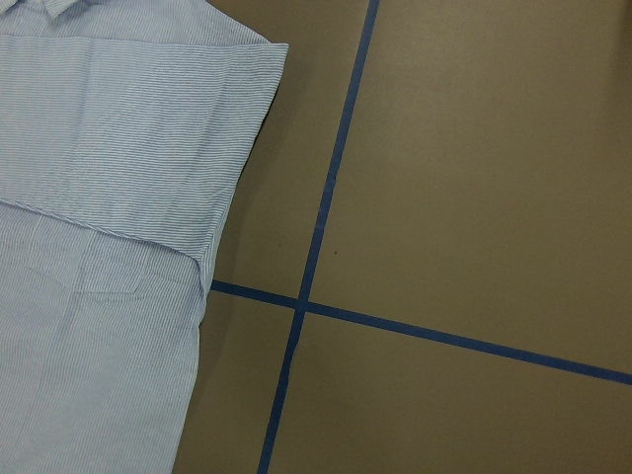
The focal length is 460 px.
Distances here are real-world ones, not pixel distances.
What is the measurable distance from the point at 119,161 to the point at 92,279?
0.118m

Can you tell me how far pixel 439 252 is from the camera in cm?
44.6

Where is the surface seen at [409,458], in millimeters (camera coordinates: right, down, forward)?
(87, 211, 430)

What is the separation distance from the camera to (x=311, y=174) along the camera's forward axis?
0.451 metres

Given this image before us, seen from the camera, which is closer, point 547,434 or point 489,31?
point 547,434

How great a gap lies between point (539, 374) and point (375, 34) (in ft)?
1.219

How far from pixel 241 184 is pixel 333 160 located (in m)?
0.094

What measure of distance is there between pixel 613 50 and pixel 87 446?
0.644 meters

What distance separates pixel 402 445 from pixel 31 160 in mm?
454

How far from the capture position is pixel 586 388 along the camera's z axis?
1.427 feet

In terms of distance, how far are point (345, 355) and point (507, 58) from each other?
13.28 inches

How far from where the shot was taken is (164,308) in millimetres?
435

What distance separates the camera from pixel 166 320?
43.5 centimetres

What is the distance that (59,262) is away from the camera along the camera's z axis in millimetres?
439

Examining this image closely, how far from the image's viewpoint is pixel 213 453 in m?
0.430

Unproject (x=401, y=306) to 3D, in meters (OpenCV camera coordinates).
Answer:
(0.081, 0.069, 0.441)

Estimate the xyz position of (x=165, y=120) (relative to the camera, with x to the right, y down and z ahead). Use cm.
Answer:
(-15.0, -11.4, 45.3)

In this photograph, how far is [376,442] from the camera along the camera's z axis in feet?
1.416

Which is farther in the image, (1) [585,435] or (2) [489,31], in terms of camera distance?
(2) [489,31]

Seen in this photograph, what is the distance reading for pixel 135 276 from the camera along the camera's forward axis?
17.36 inches
